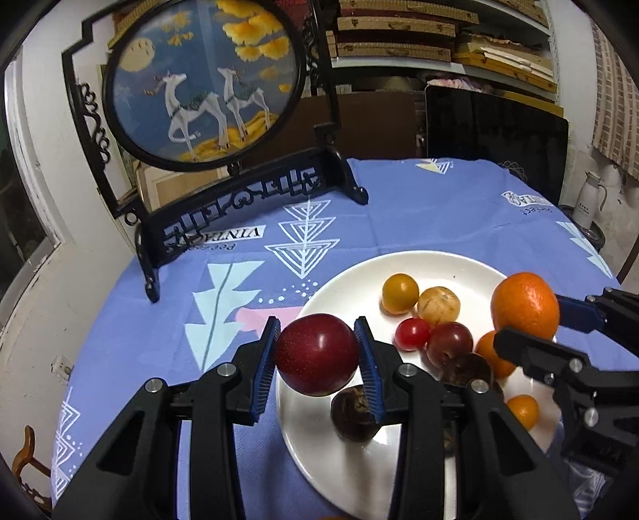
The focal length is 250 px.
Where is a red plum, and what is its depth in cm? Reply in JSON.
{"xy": [317, 353], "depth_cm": 9.0}
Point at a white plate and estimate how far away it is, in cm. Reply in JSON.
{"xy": [471, 263], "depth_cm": 22.5}
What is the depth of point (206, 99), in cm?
26.1
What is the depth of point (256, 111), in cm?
30.6
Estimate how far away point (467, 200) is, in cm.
37.2
